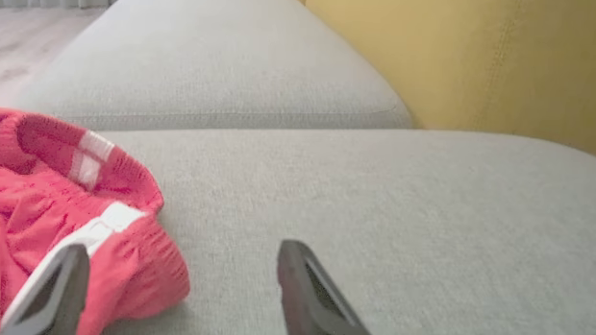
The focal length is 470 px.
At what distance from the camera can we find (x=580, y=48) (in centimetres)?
59.1

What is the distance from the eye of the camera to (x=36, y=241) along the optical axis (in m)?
0.193

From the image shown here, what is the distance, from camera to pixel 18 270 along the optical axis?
178 mm

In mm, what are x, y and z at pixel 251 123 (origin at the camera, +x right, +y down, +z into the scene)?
(-59, -55, 612)

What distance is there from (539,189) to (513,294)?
0.473 feet

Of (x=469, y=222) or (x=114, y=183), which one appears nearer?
(x=114, y=183)

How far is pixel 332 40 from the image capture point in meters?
0.894

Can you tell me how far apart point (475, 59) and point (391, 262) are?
0.421 metres

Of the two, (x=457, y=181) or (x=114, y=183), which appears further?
(x=457, y=181)

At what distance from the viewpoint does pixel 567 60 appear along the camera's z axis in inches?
23.51

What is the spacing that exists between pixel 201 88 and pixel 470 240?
417 mm

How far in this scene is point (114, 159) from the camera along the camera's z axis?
279 millimetres

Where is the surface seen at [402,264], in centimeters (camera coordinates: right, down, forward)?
(5.4, 5.3, 27.1)

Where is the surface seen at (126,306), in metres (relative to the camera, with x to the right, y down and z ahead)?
(-0.068, 0.056, 0.177)

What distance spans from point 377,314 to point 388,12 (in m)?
0.705

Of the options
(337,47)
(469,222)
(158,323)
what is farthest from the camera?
(337,47)

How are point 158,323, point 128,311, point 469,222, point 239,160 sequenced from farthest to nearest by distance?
point 239,160 → point 469,222 → point 158,323 → point 128,311

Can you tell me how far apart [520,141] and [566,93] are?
154 mm

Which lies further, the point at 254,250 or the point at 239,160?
the point at 239,160

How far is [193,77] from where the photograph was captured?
64.8 centimetres

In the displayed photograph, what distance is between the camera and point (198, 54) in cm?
71.7

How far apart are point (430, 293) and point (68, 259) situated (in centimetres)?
20.2

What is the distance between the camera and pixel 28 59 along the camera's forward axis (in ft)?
6.755
